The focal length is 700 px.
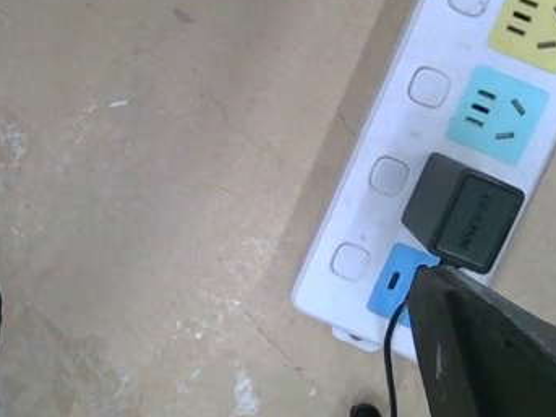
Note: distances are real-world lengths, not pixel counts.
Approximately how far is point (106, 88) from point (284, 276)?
0.128m

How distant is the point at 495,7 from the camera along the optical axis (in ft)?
0.959

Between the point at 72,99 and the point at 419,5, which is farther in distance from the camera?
the point at 72,99

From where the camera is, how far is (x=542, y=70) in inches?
11.62

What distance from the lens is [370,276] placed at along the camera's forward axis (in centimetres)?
31.4

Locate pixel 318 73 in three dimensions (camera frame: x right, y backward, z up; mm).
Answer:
(19, -331, 64)

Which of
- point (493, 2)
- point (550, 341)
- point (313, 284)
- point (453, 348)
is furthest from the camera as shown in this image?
point (313, 284)

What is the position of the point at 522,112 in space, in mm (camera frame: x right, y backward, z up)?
(104, -299, 41)

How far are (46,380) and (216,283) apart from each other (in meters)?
0.106

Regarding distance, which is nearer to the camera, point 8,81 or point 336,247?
point 336,247

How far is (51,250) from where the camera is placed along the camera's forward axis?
0.356 metres

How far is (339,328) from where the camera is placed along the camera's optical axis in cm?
32.0

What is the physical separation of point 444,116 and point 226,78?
105 millimetres

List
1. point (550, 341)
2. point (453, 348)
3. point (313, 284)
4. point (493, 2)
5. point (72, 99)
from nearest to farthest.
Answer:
point (550, 341)
point (453, 348)
point (493, 2)
point (313, 284)
point (72, 99)

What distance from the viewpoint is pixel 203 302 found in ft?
1.163

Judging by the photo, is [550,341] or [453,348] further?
[453,348]

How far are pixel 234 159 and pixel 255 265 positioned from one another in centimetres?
5.3

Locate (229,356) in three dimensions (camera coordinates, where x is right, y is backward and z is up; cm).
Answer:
(-2.5, -35.8, -7.4)

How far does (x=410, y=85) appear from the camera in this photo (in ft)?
0.978

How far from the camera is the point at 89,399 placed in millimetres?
367

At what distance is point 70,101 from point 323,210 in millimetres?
137

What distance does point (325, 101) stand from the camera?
0.334m

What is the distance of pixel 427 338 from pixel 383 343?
0.176 meters
